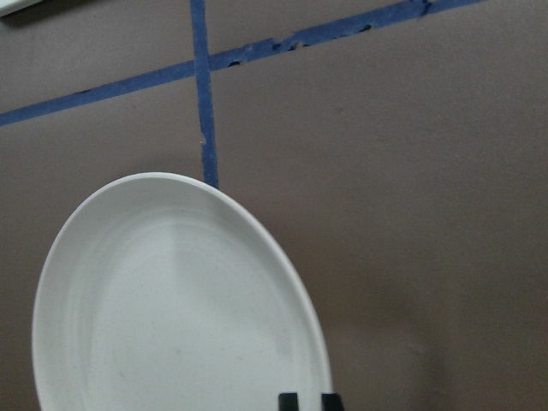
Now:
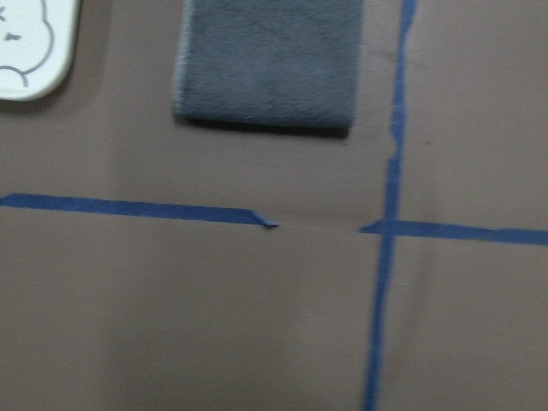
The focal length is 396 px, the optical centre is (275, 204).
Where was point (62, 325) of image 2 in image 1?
out of view
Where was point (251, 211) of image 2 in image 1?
out of view
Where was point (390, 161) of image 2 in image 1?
out of view
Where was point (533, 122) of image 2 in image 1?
out of view
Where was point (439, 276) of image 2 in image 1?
out of view
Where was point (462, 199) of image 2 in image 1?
out of view
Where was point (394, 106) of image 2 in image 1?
out of view
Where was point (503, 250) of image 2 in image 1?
out of view
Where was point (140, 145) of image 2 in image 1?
out of view
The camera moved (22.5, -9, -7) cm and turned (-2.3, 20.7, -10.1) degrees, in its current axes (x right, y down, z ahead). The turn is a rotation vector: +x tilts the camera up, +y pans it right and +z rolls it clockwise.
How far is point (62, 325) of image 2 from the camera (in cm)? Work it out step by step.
Match in image 1: out of view, so can't triangulate
Depth ≈ 27.3 cm
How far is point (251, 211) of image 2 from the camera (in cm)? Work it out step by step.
Match in image 1: out of view, so can't triangulate
Depth ≈ 27.0 cm
